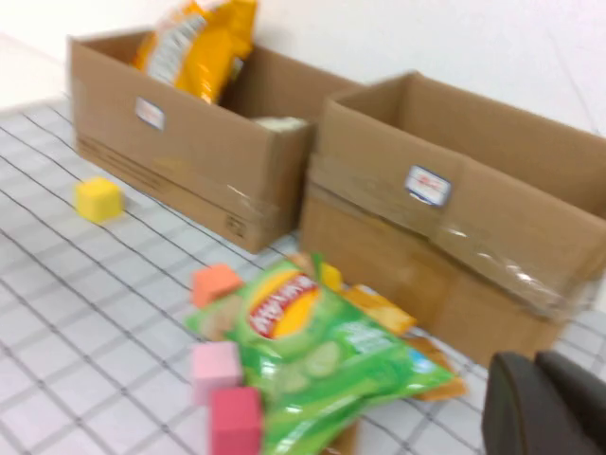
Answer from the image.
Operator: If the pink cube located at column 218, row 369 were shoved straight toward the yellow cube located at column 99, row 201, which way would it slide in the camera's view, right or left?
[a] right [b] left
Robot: [b]
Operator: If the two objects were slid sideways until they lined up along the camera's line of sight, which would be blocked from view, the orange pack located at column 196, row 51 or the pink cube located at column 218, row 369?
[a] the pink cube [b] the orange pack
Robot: [b]
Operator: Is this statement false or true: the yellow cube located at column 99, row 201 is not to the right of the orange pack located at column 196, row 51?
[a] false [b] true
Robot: [b]
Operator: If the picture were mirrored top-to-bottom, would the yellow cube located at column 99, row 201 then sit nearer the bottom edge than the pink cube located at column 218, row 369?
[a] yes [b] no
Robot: [a]
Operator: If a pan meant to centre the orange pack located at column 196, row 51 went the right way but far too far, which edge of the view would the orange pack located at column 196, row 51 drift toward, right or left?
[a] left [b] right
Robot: [b]
